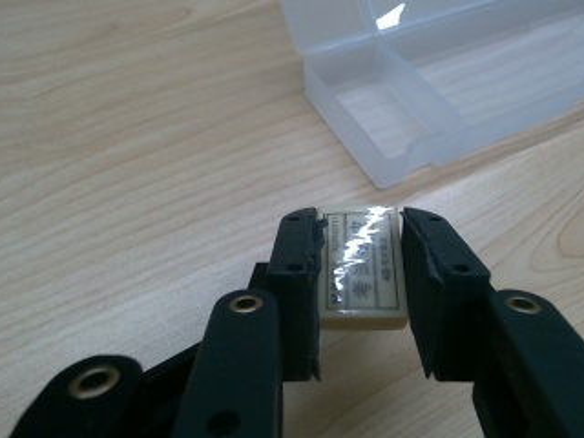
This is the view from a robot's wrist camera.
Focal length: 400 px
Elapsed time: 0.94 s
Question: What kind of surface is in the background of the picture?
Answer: A light wood-grain tabletop

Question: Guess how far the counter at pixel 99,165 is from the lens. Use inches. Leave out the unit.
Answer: 6.9

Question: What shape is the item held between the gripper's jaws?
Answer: A rectangular block

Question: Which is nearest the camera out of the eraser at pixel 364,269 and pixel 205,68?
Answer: eraser at pixel 364,269

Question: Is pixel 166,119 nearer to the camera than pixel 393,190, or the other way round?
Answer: pixel 393,190

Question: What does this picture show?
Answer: A black gripper holds a small pale block with a printed, shiny wrapper, near an open translucent plastic container on a light surface.

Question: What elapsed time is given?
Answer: 0.94 s

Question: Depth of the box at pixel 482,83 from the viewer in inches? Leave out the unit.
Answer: 7.9

